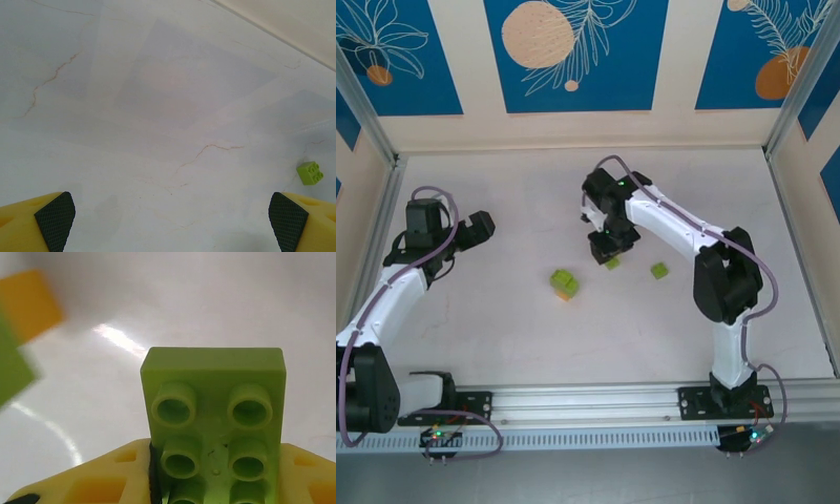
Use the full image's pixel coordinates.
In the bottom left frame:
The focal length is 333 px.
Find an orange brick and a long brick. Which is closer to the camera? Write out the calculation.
Orange brick: at (25, 306), depth ≈ 16.3 cm
Long brick: at (214, 400), depth ≈ 7.5 cm
Compare the depths: 7.5 < 16.3
Closer to the camera: long brick
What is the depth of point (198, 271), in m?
0.166
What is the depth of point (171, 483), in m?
0.086
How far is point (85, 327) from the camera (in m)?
0.185
